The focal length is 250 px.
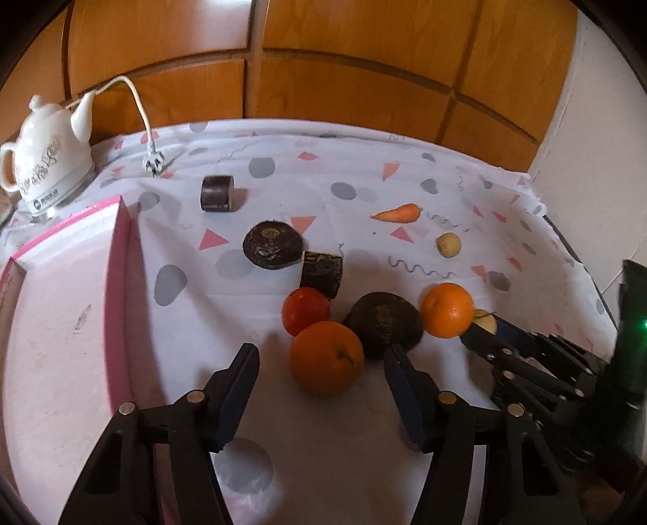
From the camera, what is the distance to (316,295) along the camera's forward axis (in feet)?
0.481

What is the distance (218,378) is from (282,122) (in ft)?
1.301

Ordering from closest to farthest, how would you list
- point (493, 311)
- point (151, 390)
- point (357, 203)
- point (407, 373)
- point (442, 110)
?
point (407, 373)
point (151, 390)
point (493, 311)
point (357, 203)
point (442, 110)

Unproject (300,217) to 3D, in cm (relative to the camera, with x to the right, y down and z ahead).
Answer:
(-2.0, -6.1, 23.4)

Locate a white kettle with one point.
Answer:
(49, 162)

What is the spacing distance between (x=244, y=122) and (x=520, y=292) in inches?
17.98

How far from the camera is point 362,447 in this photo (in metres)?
0.112

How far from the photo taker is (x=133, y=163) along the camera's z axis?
27.3 centimetres

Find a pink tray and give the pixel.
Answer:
(61, 307)

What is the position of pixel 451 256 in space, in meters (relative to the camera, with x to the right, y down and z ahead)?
(0.137, -0.026, 0.235)

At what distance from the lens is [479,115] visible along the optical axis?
0.376 metres

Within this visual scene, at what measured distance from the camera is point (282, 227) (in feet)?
0.608

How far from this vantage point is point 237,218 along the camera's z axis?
21.8cm

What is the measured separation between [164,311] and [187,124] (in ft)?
1.098

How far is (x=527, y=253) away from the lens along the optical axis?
0.927ft

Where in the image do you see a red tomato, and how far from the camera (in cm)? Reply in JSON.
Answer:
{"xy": [305, 311], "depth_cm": 14.1}

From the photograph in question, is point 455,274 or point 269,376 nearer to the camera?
point 269,376

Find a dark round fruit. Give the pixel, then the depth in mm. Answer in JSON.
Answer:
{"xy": [385, 325], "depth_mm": 141}

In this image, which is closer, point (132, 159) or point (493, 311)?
point (493, 311)

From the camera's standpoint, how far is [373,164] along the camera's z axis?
0.294 meters

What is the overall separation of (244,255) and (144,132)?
13.24 inches

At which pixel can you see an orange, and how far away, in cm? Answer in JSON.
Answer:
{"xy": [326, 356], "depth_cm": 11.3}
